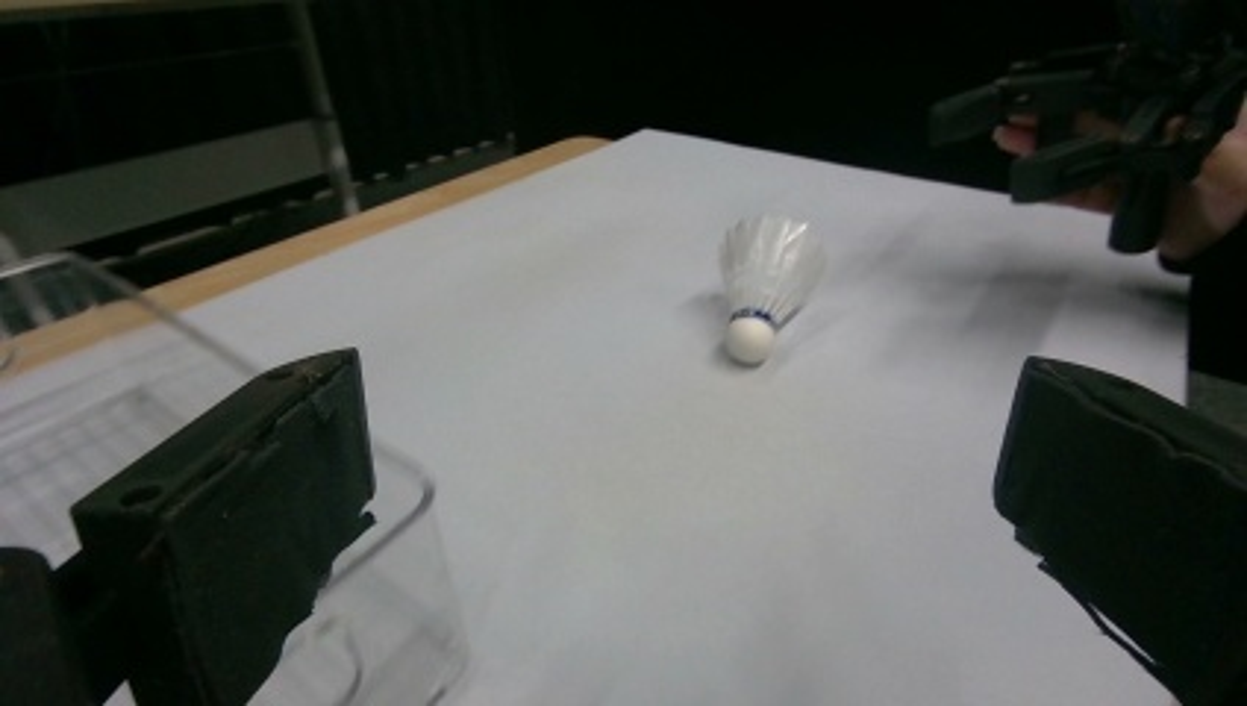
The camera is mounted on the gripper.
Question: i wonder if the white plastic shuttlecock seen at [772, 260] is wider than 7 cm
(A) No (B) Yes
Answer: (A)

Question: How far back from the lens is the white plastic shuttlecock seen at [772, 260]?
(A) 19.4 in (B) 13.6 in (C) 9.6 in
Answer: (B)

